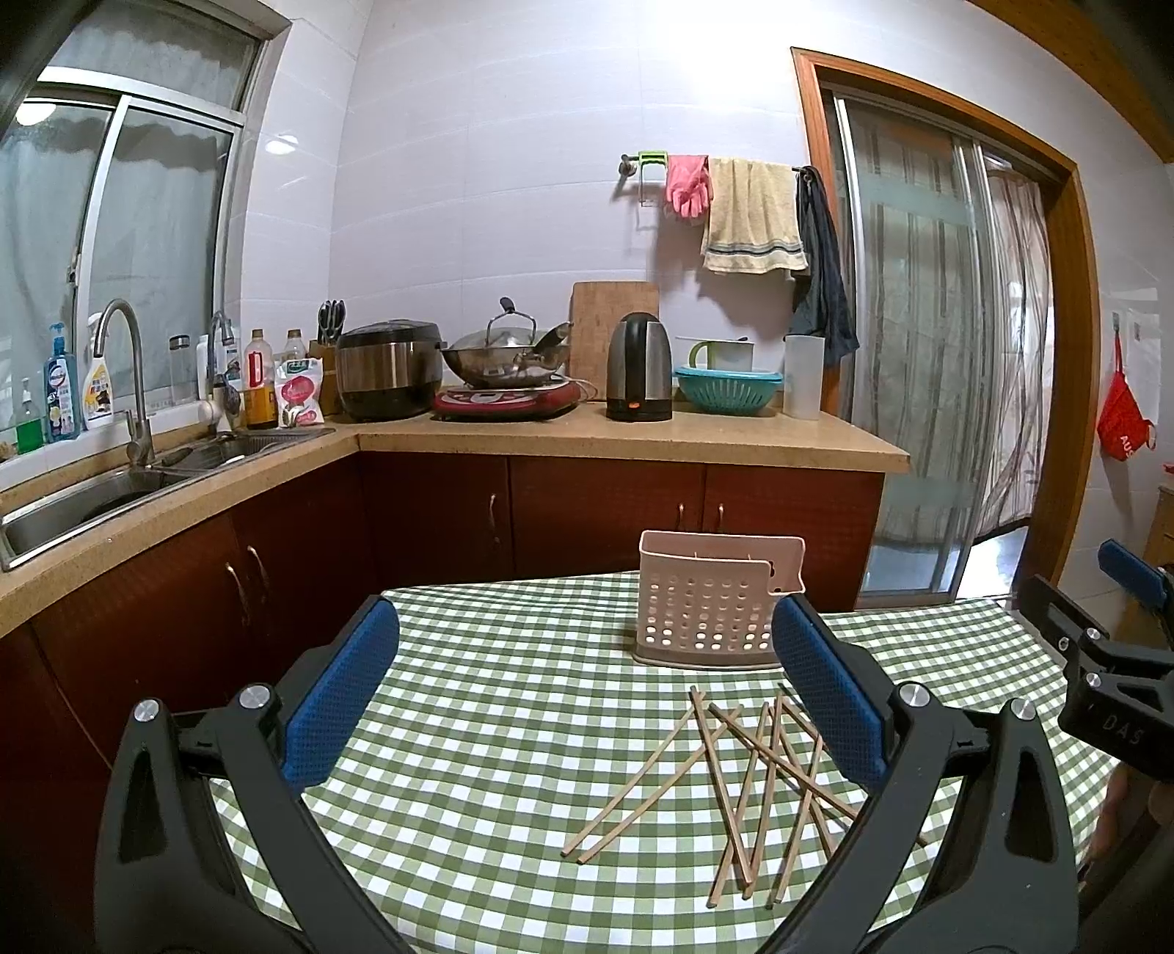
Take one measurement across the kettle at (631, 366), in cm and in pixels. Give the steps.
Real span ≈ 14.0 cm
Edges: (607, 366), (671, 366)
Span in the image = 671 − 607 = 64 px
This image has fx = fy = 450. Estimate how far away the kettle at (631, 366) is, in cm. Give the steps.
Distance = focal length × real span ÷ span in the image = 450 × 14.0 ÷ 64 = 98.4 cm
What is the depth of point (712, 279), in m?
1.213
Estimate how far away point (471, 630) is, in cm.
55.3
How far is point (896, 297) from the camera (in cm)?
132.3
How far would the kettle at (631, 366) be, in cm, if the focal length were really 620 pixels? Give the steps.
Distance = focal length × real span ÷ span in the image = 620 × 14.0 ÷ 64 = 135.6 cm
